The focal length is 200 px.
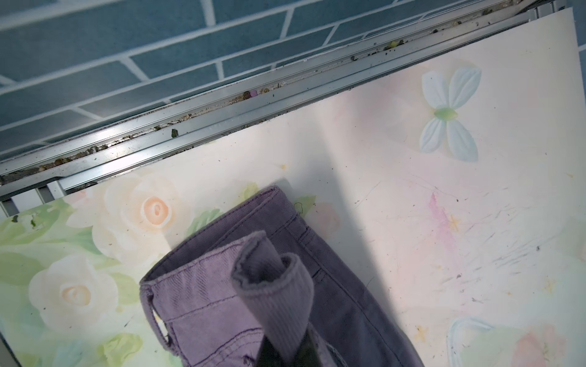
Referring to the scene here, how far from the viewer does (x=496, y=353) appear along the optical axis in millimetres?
291

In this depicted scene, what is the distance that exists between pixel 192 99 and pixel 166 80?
0.044 meters

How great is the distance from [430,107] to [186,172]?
0.930ft

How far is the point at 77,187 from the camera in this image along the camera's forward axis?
193 millimetres

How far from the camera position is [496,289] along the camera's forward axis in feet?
0.925

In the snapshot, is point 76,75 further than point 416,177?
No

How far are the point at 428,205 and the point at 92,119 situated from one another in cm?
37.5

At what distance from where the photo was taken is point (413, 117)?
24.2 centimetres

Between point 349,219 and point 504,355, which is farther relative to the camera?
point 504,355

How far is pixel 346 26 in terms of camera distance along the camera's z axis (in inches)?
8.55

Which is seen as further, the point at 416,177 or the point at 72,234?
the point at 416,177

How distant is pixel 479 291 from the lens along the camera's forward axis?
27.7 centimetres

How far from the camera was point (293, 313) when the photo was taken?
0.074 meters

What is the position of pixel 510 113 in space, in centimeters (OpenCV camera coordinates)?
(29.1, -9.8, 26.8)

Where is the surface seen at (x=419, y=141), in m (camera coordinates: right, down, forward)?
(0.157, -0.057, 0.245)

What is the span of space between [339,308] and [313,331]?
0.568 feet

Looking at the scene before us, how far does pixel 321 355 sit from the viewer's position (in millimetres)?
72

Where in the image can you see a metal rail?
(253, 105)
